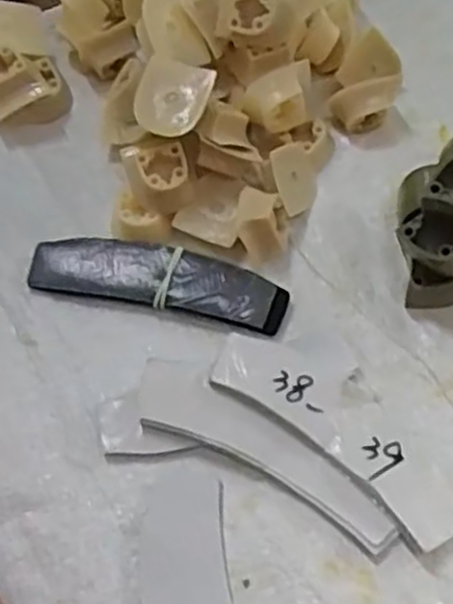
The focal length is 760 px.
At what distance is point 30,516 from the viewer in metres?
0.397

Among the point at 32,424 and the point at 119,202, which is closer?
the point at 32,424

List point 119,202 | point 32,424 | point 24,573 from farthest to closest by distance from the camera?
point 119,202
point 32,424
point 24,573

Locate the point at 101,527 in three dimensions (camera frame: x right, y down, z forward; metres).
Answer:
(-0.065, 0.118, 0.396)

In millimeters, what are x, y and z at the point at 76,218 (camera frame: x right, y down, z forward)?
(-96, -54, 492)

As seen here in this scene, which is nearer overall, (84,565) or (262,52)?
(84,565)

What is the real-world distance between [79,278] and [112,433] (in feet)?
0.337

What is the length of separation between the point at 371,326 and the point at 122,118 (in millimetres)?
215

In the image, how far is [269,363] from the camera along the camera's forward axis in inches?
16.49

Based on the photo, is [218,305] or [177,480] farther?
[218,305]

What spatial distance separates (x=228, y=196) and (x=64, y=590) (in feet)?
0.820

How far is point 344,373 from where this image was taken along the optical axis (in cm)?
42.5

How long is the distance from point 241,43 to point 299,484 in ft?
0.896

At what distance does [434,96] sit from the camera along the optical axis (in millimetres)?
555

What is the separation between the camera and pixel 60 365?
44.6cm

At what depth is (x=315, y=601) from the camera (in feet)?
1.226

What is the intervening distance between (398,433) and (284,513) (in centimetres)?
7.6

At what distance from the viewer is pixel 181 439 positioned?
414mm

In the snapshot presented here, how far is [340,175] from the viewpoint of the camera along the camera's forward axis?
0.514 meters

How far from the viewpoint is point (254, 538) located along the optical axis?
0.391 meters

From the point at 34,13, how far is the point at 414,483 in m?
0.420

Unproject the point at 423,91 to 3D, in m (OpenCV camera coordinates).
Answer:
(0.147, -0.156, 0.560)

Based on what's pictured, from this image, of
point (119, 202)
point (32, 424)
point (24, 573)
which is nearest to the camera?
point (24, 573)
